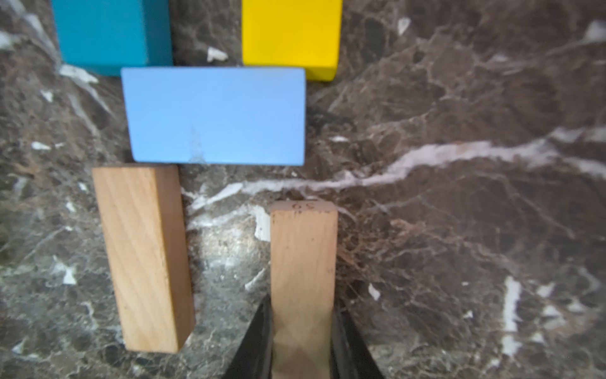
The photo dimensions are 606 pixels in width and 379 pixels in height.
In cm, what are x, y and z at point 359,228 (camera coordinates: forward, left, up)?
(9.1, -2.5, -1.5)

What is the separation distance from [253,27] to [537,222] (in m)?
0.128

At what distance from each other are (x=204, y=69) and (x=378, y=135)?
65mm

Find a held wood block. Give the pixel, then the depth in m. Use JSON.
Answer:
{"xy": [303, 249], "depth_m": 0.078}

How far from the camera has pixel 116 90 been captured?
3.38 inches

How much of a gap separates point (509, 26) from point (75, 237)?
195mm

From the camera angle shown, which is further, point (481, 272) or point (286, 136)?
point (481, 272)

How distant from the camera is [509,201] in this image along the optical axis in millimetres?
86

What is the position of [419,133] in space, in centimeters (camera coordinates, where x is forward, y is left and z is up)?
(8.2, -4.6, 2.0)

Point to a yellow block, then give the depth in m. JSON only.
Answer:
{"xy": [291, 32], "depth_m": 0.064}

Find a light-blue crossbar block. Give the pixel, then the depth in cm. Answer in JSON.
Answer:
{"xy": [216, 115], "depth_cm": 7.1}

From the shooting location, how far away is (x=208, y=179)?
91 mm

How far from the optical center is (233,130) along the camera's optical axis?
72 mm

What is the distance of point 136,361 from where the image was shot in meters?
0.112

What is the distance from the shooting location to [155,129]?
0.242ft

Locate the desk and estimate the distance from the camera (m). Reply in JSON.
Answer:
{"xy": [459, 230], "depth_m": 0.089}

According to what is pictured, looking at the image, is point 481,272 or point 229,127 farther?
point 481,272

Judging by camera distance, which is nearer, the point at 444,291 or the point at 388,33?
the point at 388,33

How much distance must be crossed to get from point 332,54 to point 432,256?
8.5 cm

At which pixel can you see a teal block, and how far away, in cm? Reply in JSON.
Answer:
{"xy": [111, 32], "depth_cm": 6.9}

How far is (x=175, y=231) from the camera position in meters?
0.089

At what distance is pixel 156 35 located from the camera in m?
0.073
